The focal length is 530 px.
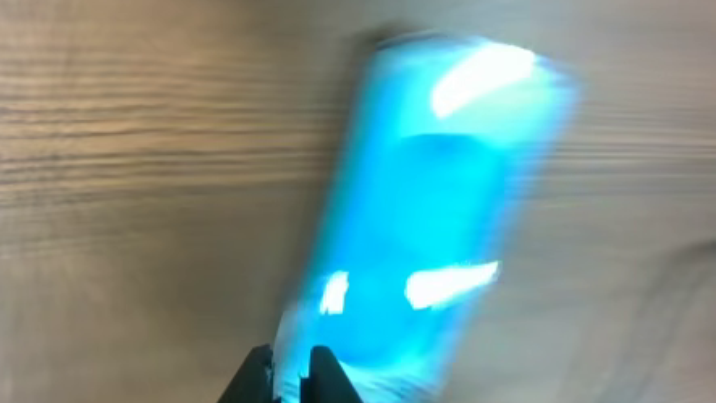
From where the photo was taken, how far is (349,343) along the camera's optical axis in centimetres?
18.8

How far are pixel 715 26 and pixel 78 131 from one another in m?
0.230

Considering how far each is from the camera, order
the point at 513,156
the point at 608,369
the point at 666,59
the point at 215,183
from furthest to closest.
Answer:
the point at 608,369 > the point at 666,59 > the point at 513,156 > the point at 215,183

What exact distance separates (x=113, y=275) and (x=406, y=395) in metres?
0.138

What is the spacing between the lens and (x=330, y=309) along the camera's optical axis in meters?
0.179

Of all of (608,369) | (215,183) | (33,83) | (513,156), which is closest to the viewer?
(33,83)

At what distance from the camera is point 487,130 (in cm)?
16.9

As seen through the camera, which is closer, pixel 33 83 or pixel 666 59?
pixel 33 83

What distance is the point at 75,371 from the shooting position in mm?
143

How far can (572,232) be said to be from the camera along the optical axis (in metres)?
0.233

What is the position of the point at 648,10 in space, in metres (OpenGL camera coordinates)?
(0.100, 0.067, -0.192)

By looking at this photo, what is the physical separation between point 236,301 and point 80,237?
0.053m

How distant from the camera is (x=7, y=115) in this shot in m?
0.106

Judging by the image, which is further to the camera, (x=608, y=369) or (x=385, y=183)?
(x=608, y=369)

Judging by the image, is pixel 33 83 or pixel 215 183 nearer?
pixel 33 83

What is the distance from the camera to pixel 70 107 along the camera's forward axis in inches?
4.40

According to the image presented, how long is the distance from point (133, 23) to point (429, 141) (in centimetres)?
9.0

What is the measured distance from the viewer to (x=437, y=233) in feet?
0.599

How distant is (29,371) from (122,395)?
29mm

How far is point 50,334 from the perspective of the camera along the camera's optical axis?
134mm

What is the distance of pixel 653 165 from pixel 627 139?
0.090ft

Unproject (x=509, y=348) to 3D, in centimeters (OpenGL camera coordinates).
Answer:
(6.9, -6.8, -25.2)

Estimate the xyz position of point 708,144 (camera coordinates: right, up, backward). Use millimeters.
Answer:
(157, 26, -253)
